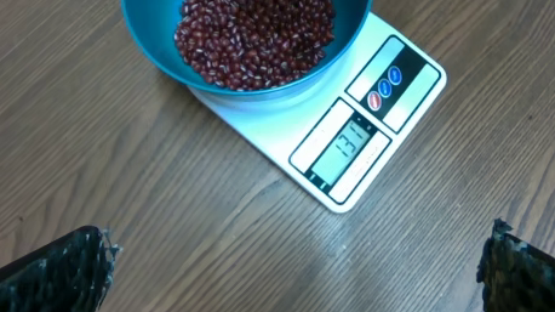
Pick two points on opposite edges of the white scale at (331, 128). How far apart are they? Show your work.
Physical size ≈ 15.0 cm
Edge pixels: (266, 154), (380, 19)
Size in the image = √((380 - 266)² + (154 - 19)²) = 177 px
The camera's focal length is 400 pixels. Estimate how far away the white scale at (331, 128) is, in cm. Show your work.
Distance = focal length × physical size / size in the image = 400 × 15.0 / 177 = 33.9 cm
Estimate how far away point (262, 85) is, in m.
0.291
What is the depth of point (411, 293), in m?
0.297
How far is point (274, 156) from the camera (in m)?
0.306
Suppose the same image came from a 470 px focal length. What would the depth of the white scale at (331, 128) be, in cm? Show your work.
Distance = focal length × physical size / size in the image = 470 × 15.0 / 177 = 39.8 cm
